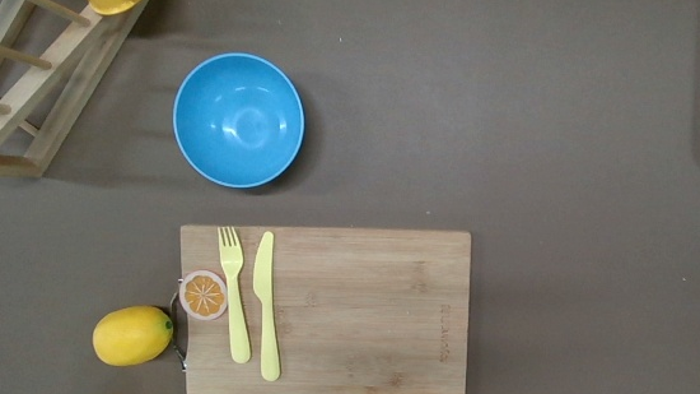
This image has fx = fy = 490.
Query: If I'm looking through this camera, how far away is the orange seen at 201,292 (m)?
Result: Depth: 0.561 m.
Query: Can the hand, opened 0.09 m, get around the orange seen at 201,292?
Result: Yes
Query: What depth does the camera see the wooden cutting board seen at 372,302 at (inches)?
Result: About 22.2 in.
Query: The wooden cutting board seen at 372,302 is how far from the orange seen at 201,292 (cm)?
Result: Approximately 19.5 cm.
